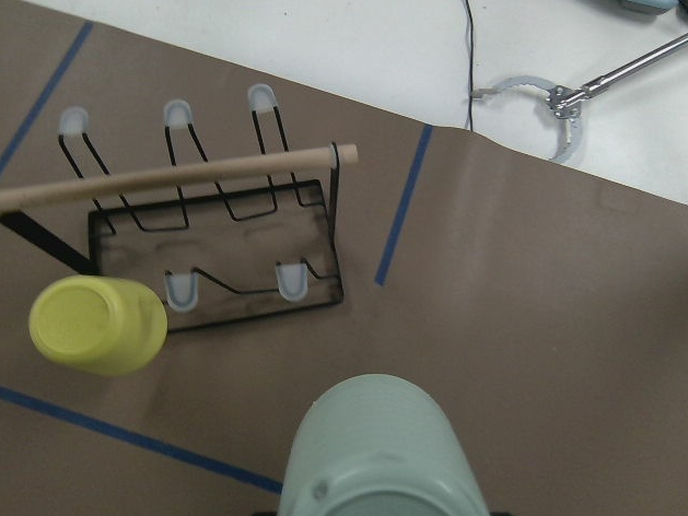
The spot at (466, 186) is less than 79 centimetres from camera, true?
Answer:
Yes
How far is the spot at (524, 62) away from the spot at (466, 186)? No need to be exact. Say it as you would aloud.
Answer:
Twenty-nine centimetres
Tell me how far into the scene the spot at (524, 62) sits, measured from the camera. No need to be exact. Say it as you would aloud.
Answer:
Seventy-three centimetres
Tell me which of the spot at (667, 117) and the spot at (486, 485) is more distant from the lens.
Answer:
The spot at (667, 117)
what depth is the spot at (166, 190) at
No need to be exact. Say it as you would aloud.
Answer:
Fifty-two centimetres
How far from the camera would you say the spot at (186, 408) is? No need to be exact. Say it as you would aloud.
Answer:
Forty-six centimetres
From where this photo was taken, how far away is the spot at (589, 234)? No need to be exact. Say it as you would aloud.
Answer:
Fifty-six centimetres
